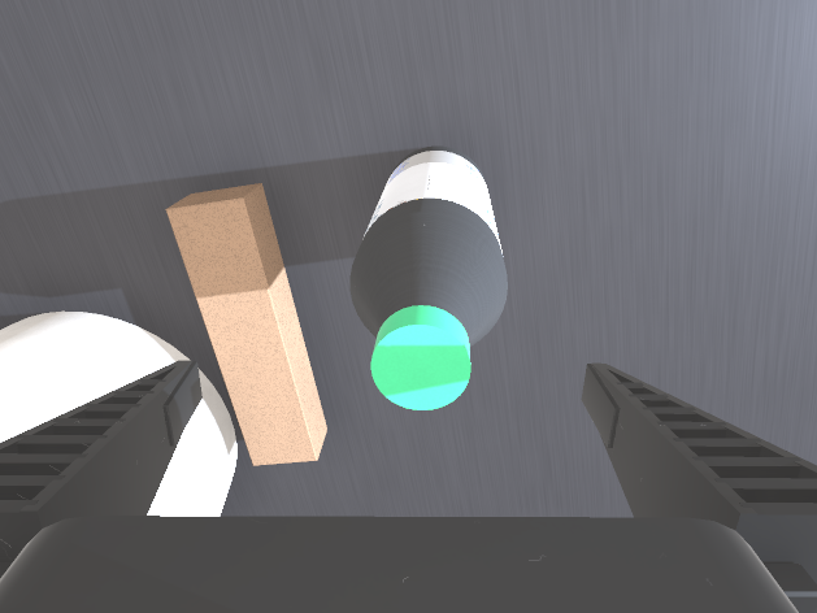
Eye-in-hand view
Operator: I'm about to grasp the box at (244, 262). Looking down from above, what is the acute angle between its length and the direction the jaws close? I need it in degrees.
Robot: about 80 degrees
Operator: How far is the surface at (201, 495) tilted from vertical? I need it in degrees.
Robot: about 6 degrees
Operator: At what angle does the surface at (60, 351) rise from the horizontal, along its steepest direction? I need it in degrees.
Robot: about 84 degrees
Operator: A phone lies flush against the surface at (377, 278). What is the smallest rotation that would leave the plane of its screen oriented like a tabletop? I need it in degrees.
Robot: about 65 degrees
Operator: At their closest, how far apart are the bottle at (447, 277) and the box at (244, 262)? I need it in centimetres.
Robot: about 7 cm
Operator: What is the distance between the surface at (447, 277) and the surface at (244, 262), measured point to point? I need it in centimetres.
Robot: about 18 cm
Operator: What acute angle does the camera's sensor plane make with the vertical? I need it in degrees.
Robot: about 64 degrees
